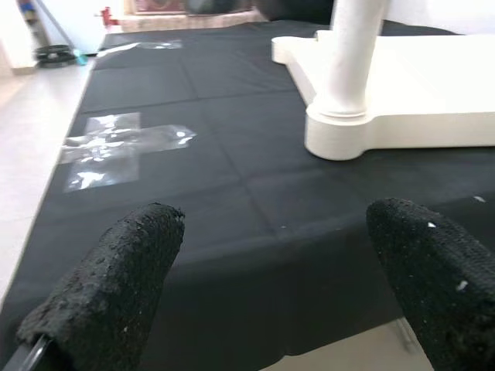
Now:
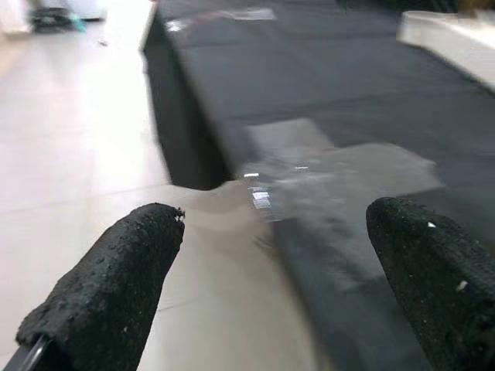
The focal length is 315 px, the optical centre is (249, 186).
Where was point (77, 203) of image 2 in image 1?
hidden
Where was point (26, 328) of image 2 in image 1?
on the gripper
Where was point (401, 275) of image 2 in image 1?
on the gripper
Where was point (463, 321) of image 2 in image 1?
on the gripper
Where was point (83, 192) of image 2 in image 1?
hidden
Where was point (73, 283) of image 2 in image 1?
on the gripper
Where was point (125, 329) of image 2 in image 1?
on the gripper
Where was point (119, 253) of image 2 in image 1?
on the gripper
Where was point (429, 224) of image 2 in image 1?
on the gripper
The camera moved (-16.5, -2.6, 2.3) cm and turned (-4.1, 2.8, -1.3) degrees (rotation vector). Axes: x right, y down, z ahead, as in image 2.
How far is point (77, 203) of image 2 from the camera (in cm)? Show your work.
Same point in image 1: hidden, so can't triangulate
Depth by eye ≈ 96.3 cm
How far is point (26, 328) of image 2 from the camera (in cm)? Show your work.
Same point in image 1: it moves with the camera, so can't triangulate
Depth by eye ≈ 5.3 cm
